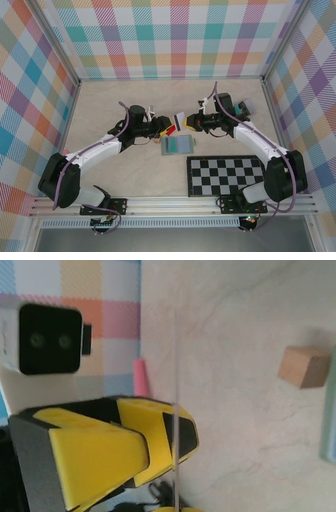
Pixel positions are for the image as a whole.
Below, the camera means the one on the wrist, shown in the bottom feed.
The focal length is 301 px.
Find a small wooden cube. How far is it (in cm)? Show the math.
Position in the image: (303, 366)
Opposite edges: (281, 361), (327, 372)
Size in the image = √((327 − 281)² + (372 − 361)²) = 47 px
True size ≈ 4.0 cm
Depth = focal length × true size ÷ size in the image = 301 × 4.0 ÷ 47 = 25.6 cm
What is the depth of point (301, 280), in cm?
28.0
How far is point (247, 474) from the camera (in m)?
0.38
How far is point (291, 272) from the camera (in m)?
0.29
